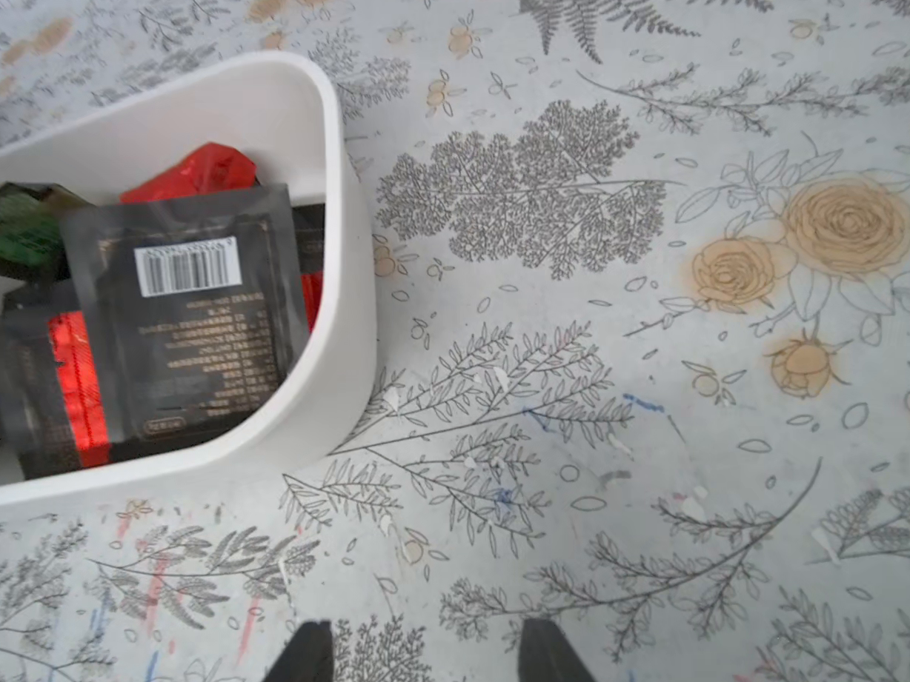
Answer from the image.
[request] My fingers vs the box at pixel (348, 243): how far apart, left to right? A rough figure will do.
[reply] That's 3 centimetres to the left.
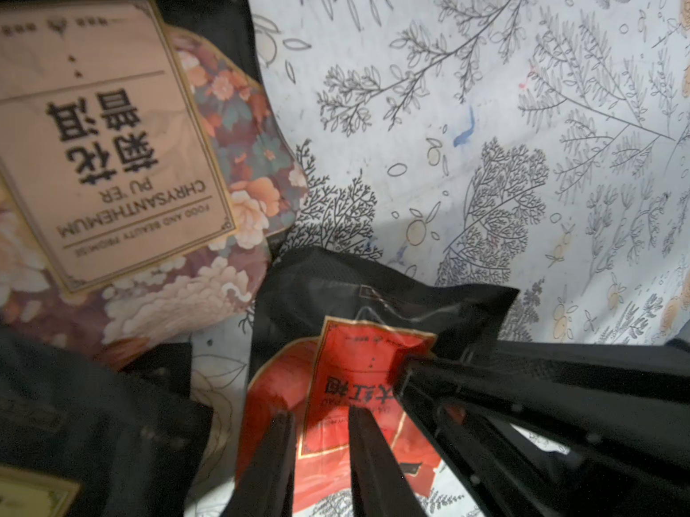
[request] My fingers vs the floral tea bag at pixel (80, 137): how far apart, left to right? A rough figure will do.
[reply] That's 4 centimetres to the left.
